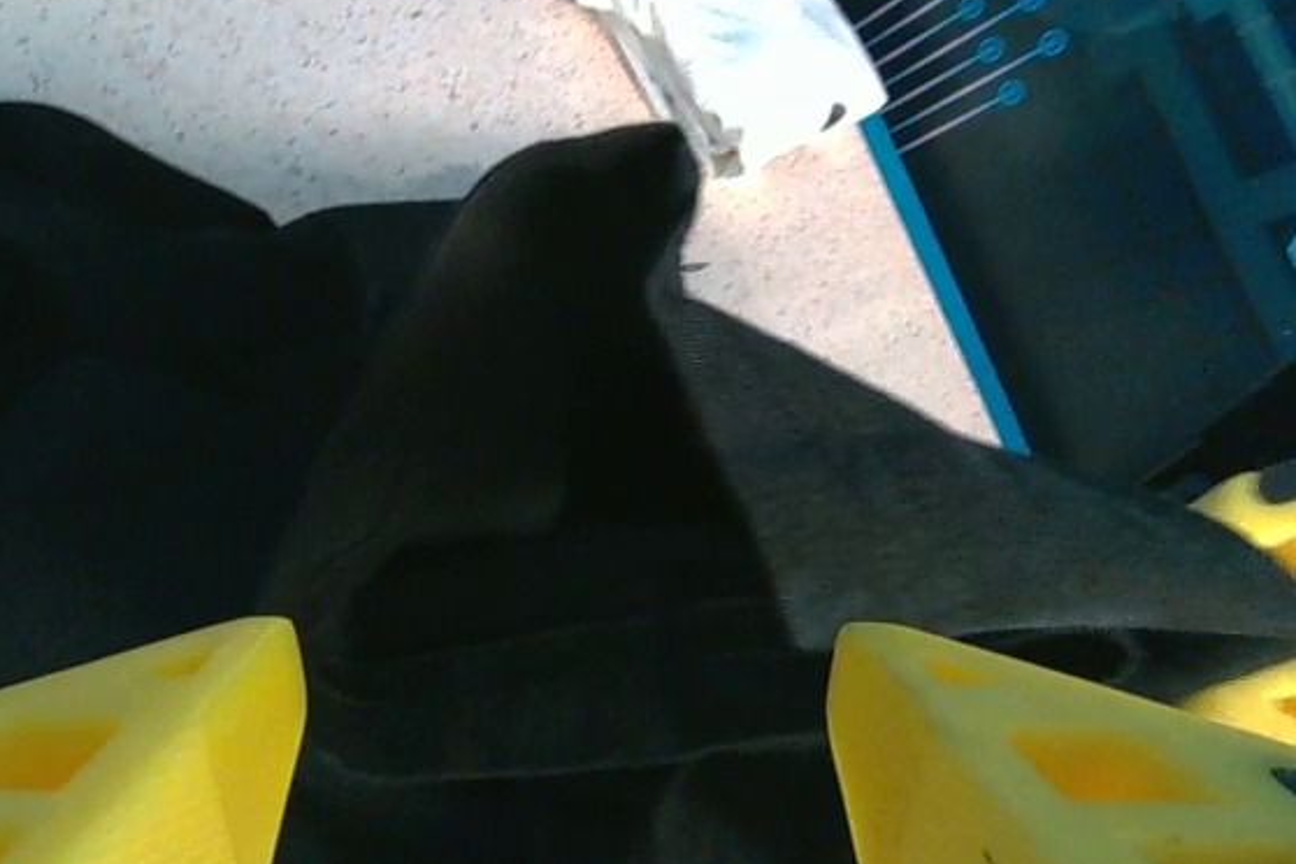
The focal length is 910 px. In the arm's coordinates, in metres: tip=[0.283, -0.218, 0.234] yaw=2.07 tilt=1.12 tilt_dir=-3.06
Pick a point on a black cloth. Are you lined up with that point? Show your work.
Black cloth: at (59, 405)
Spot straight below the gripper: (54, 751)
Gap right in the image: about -0.030 m
Gap up in the image: about 0.077 m
Image right, in the arm's axes = (cos(yaw), sin(yaw)) = (cos(2.07), sin(2.07)) = (-0.479, 0.878)
Image up, in the arm's axes = (-sin(yaw), cos(yaw)) = (-0.878, -0.479)
Move = gap right * image right + gap up * image up = -0.030 * (-0.479, 0.878) + 0.077 * (-0.878, -0.479) = (-0.053, -0.063) m
Target = tip + move = (0.283, -0.218) + (-0.053, -0.063) = (0.230, -0.281) m
Distance to move = sqrt((-0.053)^2 + (-0.063)^2) = 0.082 m
Lined up (within 0.02 m)? 0.082 >= 0.02, so no
